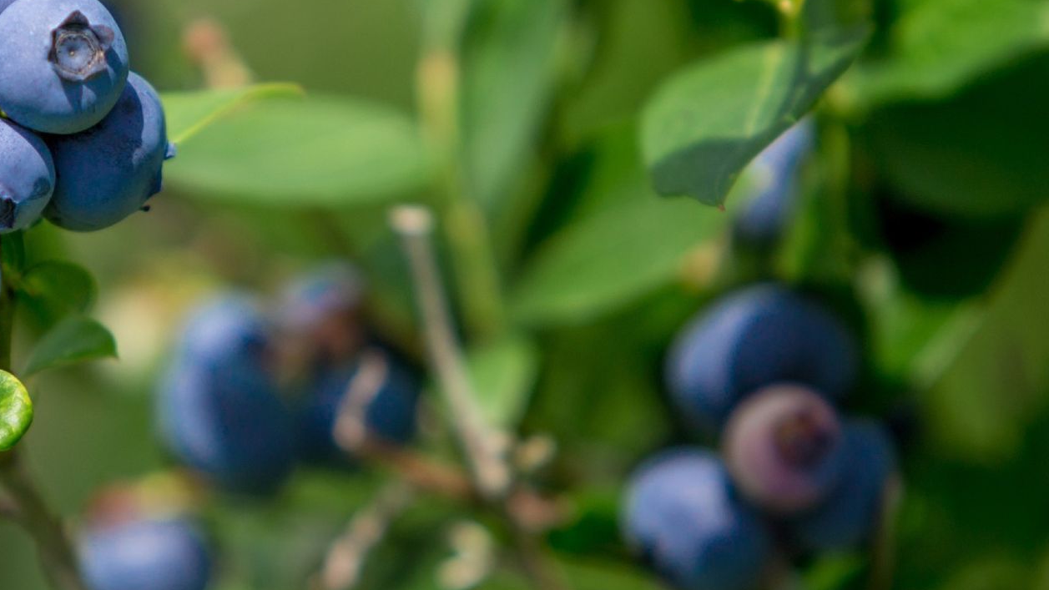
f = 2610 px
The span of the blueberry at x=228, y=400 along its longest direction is 20 millimeters.
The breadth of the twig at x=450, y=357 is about 3 millimeters.
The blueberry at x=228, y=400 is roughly 13 millimeters across.
